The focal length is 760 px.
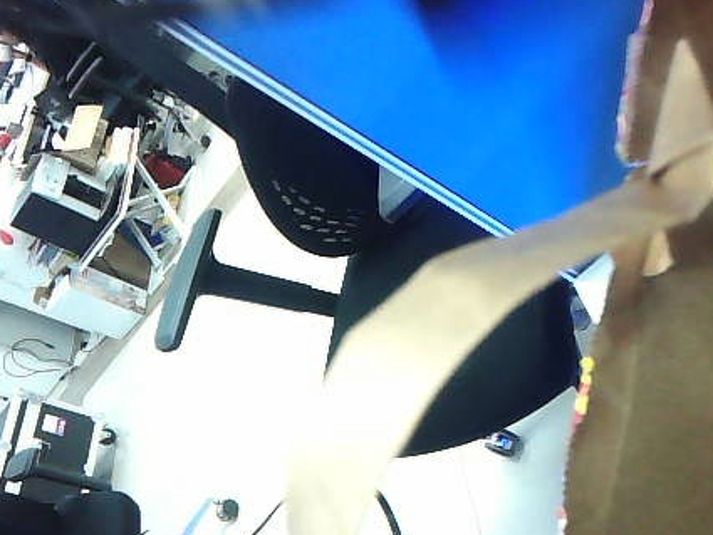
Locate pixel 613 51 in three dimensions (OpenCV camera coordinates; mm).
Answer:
(154, -130, 457)

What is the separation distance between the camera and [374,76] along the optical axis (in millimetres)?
445

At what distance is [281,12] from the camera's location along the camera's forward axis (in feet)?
1.347

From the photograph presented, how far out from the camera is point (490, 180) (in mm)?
511

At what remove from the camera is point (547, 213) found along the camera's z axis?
0.538m

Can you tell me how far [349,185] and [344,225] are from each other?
0.054m

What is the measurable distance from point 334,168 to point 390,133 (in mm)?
521

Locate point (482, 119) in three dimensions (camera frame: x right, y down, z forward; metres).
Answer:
(0.079, -0.092, 0.477)

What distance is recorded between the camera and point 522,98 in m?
0.471

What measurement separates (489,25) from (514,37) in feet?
0.059

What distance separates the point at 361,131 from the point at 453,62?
0.069 metres

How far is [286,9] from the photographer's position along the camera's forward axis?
16.15 inches

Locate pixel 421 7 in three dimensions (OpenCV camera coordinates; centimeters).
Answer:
(3.6, -14.1, 42.0)

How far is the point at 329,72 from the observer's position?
44.0 centimetres

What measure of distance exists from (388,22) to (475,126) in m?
0.092

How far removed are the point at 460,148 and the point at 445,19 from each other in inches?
3.51

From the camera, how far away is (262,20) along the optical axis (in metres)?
0.414

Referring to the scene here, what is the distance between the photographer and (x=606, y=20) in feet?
1.454
